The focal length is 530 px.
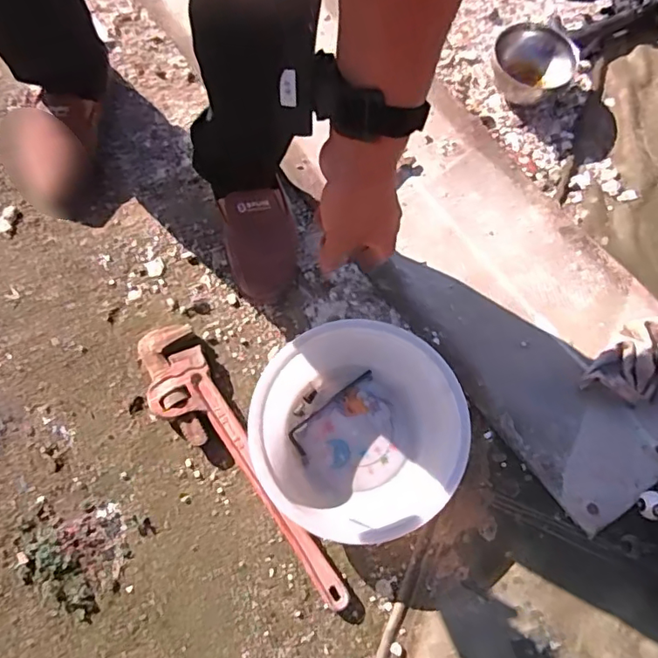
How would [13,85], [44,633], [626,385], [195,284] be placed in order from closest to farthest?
[44,633]
[626,385]
[195,284]
[13,85]

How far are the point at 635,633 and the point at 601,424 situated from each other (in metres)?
0.236

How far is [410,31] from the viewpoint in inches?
13.60

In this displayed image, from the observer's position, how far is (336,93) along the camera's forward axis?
1.296 feet

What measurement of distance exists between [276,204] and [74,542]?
19.22 inches

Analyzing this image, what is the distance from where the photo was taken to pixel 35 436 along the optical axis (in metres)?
0.654

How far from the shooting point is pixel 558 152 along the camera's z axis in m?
0.818

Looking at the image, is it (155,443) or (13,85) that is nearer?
(155,443)

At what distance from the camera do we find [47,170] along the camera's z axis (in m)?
0.783

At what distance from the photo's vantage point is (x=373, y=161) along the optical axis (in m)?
0.406

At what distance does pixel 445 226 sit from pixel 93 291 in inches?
19.44

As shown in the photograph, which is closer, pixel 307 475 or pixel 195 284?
pixel 307 475

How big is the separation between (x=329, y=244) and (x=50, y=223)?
48.6cm

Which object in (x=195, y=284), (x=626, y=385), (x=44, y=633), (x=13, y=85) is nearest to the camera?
(x=44, y=633)

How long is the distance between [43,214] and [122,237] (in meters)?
0.122

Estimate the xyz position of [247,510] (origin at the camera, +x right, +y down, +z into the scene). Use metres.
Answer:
(-0.099, 0.221, 0.640)

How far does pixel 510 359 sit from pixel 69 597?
0.607 meters

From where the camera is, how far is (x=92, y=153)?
2.606ft

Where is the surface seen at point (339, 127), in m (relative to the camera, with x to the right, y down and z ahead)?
(0.008, -0.148, 0.401)

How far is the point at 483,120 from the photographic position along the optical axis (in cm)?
83.6

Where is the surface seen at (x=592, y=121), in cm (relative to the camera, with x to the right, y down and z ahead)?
(41.1, -32.3, 84.0)

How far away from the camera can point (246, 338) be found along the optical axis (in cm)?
71.7

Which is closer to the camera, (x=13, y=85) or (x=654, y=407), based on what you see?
(x=654, y=407)
